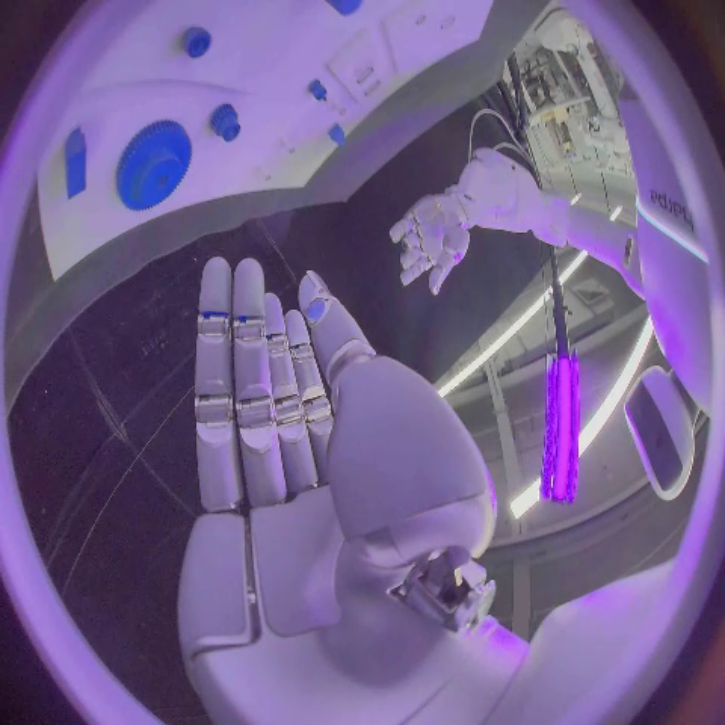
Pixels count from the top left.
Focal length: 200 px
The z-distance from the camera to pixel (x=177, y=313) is 53 cm.
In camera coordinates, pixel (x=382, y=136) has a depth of 37 cm.
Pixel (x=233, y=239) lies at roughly 74 cm from the camera.
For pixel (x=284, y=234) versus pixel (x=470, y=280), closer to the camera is pixel (x=284, y=234).
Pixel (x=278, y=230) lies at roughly 89 cm from the camera.
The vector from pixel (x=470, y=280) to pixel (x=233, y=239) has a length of 130 cm.
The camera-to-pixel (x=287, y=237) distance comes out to 91 cm.
